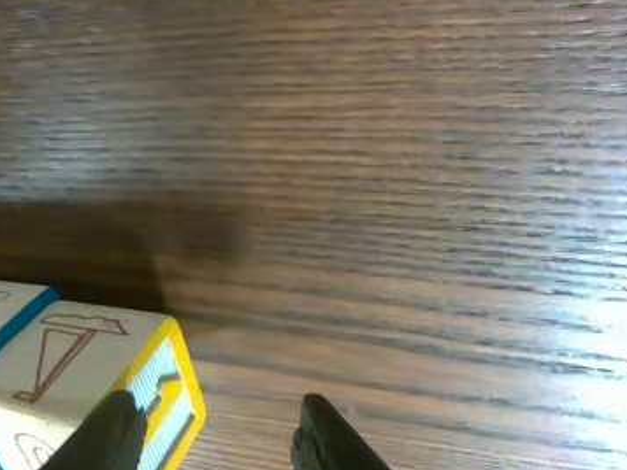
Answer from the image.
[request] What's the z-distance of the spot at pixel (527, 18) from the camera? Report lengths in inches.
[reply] 3.6 in
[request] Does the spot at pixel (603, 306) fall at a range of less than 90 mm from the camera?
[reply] no
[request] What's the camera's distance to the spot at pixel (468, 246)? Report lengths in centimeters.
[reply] 11.0 cm
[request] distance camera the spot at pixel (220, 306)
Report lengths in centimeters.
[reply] 12.4 cm
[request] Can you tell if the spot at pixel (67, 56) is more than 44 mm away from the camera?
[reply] yes
